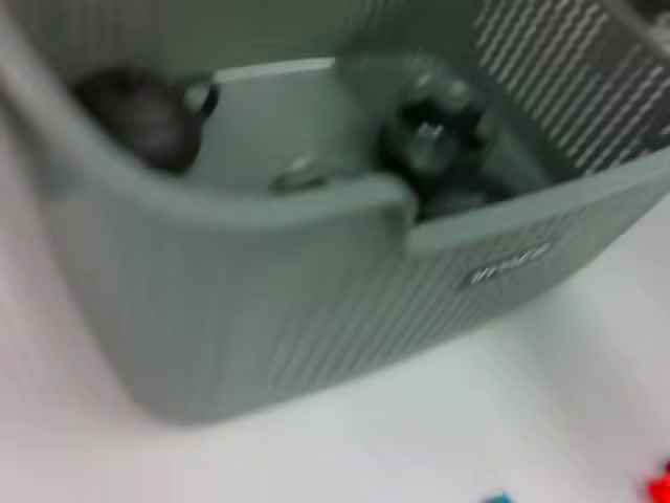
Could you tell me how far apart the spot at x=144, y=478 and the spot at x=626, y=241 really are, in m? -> 0.38 metres.
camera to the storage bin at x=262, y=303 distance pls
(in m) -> 0.21 metres.
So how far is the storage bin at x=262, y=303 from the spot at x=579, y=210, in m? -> 0.13 metres.
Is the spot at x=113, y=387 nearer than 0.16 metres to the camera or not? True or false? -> False.
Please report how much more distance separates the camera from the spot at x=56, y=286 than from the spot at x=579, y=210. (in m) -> 0.09 metres.
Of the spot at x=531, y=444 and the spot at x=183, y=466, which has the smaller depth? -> The spot at x=183, y=466.
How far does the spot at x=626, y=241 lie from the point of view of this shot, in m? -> 0.48 metres.
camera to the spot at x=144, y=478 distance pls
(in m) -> 0.30 metres.
